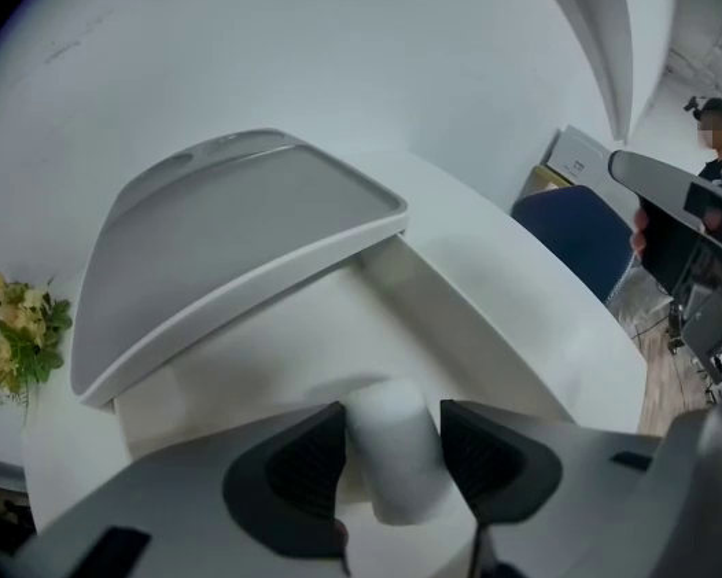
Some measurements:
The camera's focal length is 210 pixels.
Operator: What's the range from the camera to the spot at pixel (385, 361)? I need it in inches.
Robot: 5.0
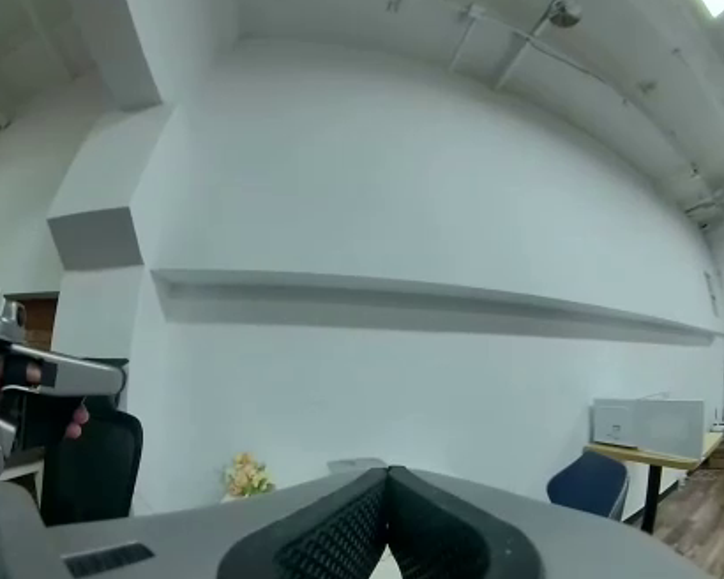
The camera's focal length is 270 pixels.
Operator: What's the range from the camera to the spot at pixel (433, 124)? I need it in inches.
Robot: 50.0
